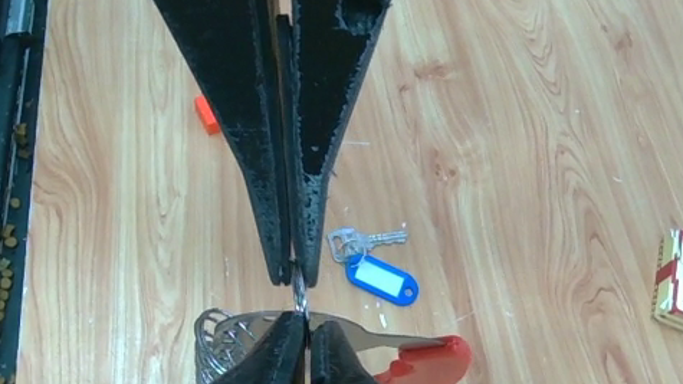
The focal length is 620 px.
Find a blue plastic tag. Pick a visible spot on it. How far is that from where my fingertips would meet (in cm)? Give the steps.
Where the fingertips would meet: at (308, 331), depth ≈ 14.9 cm
Blue plastic tag: at (376, 275), depth ≈ 39.1 cm
Ahead = object depth − fingertip depth = 39.1 − 14.9 = 24.2 cm
Right of the fingertips ≈ 3.3 cm
Down from the fingertips ≈ -0.6 cm
Total distance = √(ahead² + right² + down²) = √(24.2² + 3.3² + (-0.6)²) = 24.4 cm
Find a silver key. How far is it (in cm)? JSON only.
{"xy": [354, 245], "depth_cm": 40.0}
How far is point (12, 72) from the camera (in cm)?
41.8
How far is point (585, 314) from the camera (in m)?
0.407
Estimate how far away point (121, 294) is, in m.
0.366
